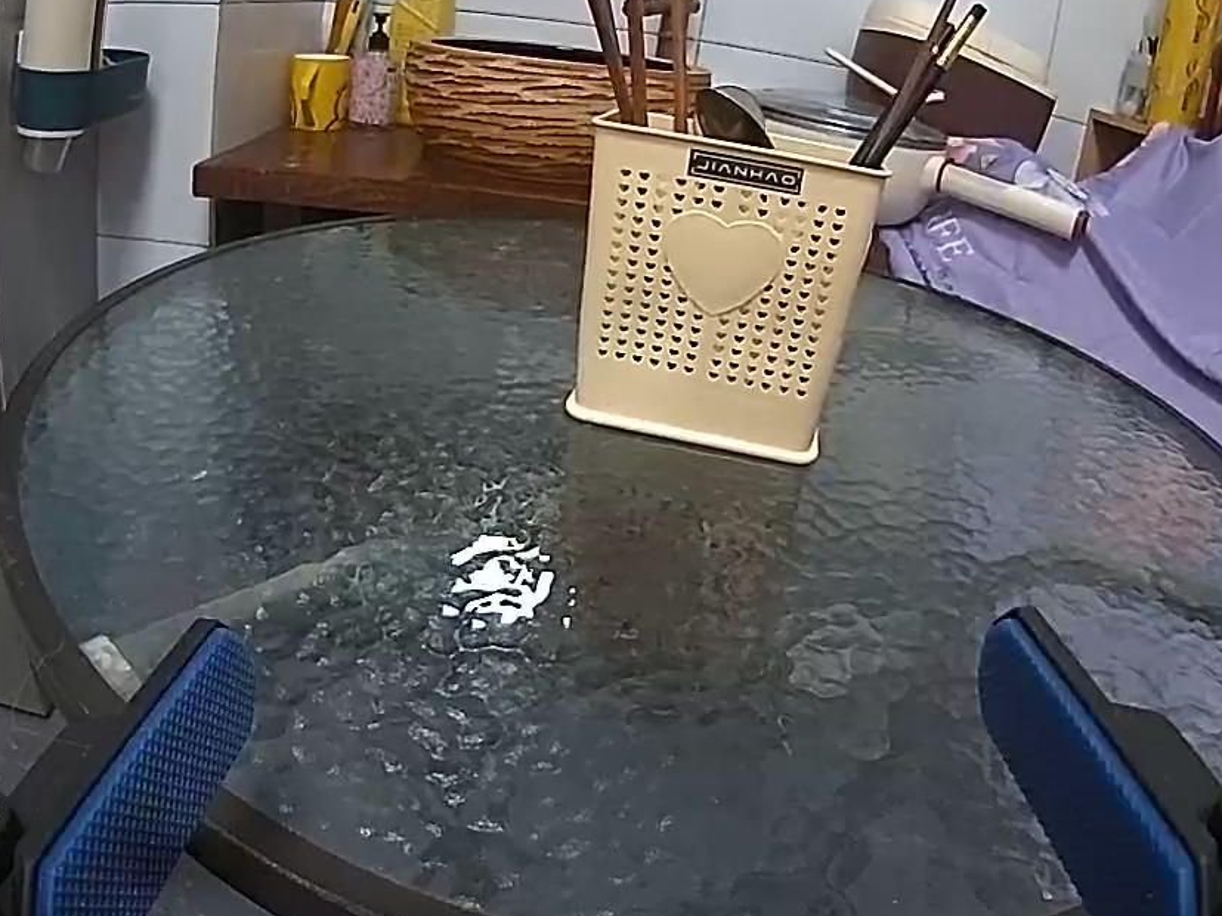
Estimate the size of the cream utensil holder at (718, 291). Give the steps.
Real size ≈ 12.9 cm
Edges: (588, 266), (847, 319)
Apparent size = √((847 - 588)² + (319 - 266)²) = 264 px
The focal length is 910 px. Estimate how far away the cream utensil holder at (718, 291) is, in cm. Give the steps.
Distance = focal length · real size / apparent size = 910 · 12.9 / 264 = 44.5 cm
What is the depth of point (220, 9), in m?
0.93
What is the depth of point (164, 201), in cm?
101.0
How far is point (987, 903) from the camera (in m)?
0.21
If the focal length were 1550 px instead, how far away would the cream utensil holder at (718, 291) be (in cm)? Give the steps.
Distance = focal length · real size / apparent size = 1550 · 12.9 / 264 = 75.7 cm
